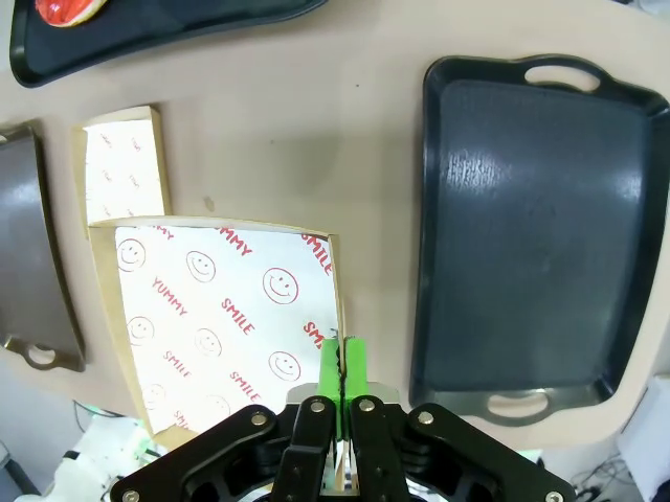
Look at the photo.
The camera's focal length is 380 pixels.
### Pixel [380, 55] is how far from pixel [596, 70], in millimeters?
Around 212 mm, point to point.

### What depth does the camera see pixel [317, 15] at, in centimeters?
31.5 cm from the camera.

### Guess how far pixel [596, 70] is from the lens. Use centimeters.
Maybe 26.6 cm.

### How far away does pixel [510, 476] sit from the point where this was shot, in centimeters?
About 7.5 cm from the camera.

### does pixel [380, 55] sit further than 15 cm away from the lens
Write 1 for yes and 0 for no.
1

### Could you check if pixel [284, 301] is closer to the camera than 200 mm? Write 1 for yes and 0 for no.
1

